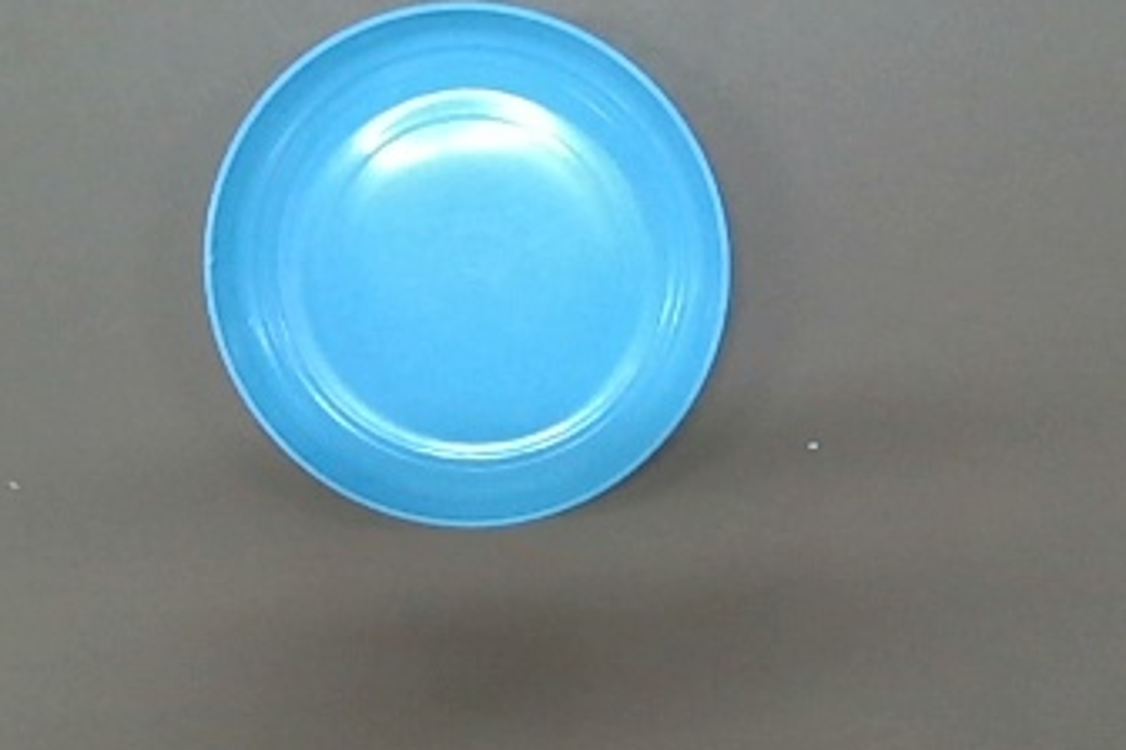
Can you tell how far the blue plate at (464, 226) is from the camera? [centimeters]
Looks like 50.4 cm.

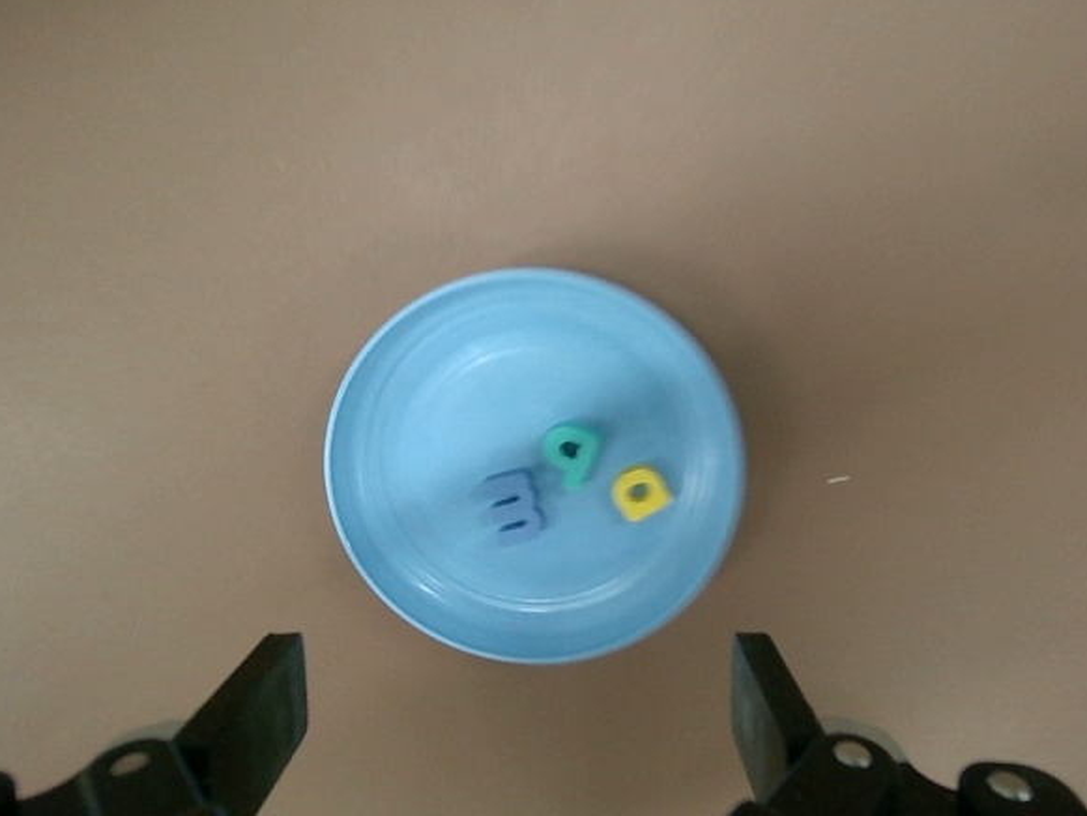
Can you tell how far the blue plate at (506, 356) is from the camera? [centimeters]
Looks like 35.2 cm.

